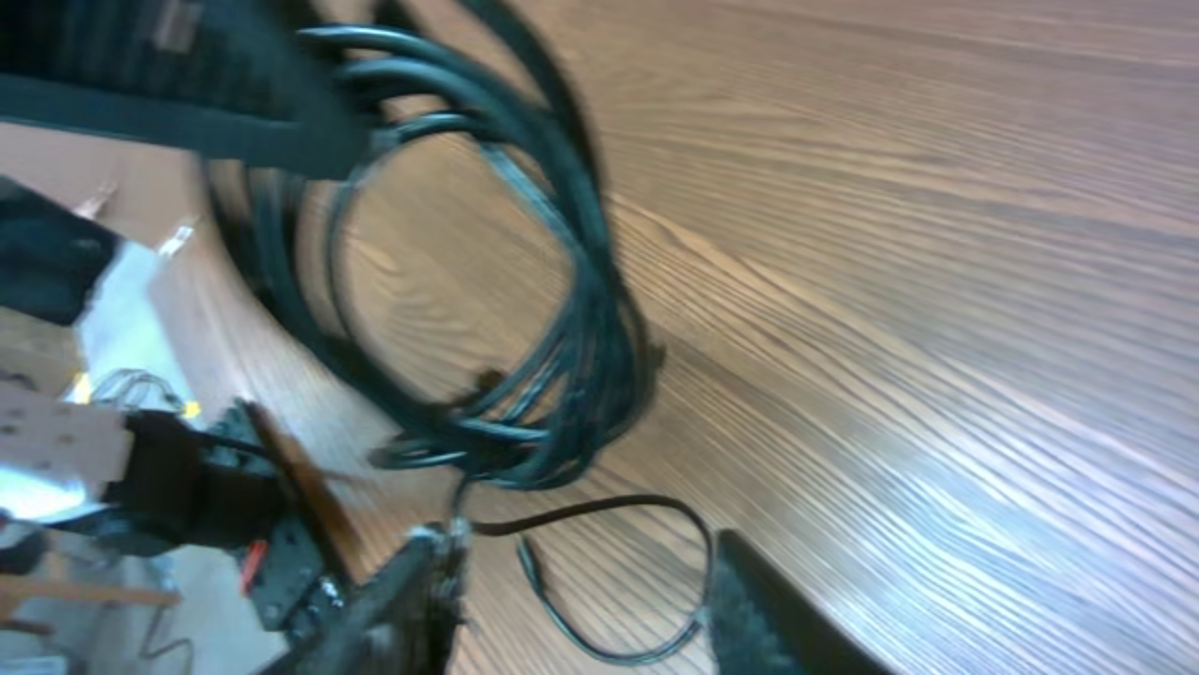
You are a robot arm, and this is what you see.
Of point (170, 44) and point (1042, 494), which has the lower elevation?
Point (1042, 494)
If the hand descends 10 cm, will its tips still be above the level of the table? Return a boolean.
True
